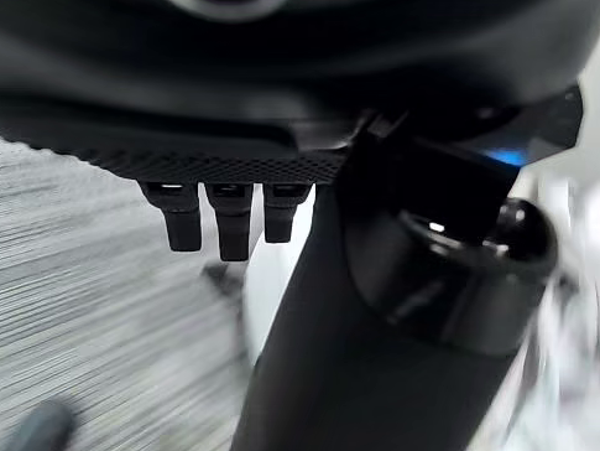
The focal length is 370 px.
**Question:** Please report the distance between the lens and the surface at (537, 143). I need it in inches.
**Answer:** Maybe 2.3 inches.

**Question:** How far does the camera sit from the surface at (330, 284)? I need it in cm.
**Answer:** 6.6 centimeters, roughly.

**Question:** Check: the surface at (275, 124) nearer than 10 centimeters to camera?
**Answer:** Yep.

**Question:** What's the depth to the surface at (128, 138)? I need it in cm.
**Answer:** It's 6.4 centimeters away.

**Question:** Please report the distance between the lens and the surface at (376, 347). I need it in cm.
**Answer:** I'd estimate 6.3 centimeters.

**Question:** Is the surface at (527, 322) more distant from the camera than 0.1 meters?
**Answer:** Nope.

